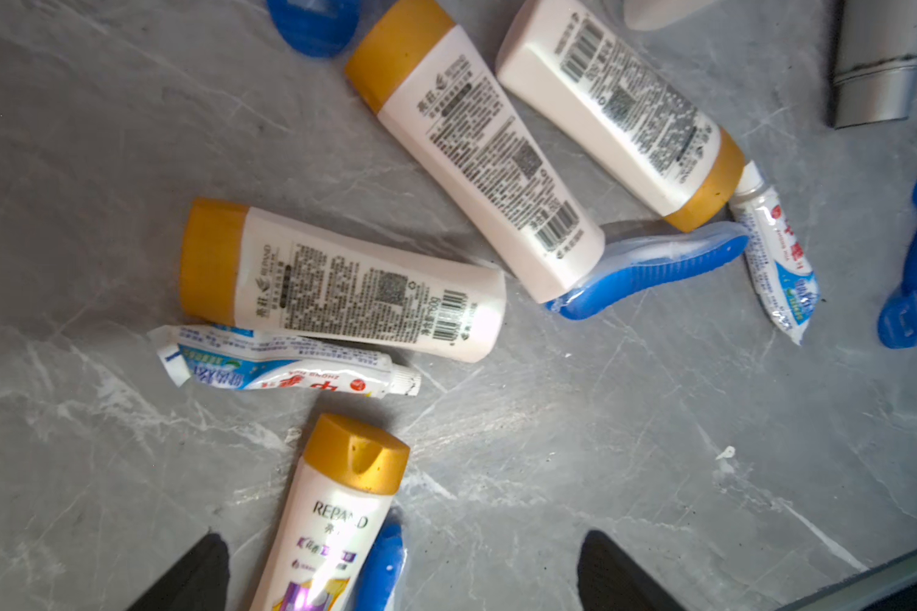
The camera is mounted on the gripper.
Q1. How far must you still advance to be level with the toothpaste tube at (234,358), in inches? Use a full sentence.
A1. Counting only the direction the gripper points, the toothpaste tube at (234,358) is ahead of the jaw tips by 2.7 in.

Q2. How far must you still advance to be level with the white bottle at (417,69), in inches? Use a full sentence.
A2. Counting only the direction the gripper points, the white bottle at (417,69) is ahead of the jaw tips by 4.0 in.

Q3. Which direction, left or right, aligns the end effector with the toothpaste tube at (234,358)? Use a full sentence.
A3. With respect to the fingers, the toothpaste tube at (234,358) is located on the left.

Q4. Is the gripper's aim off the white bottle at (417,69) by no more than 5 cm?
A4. no

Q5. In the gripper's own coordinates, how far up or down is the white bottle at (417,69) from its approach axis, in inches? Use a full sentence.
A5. The TCP, moving up or down in gripper coordinates to center on the white bottle at (417,69), needs to go 3.8 in up.

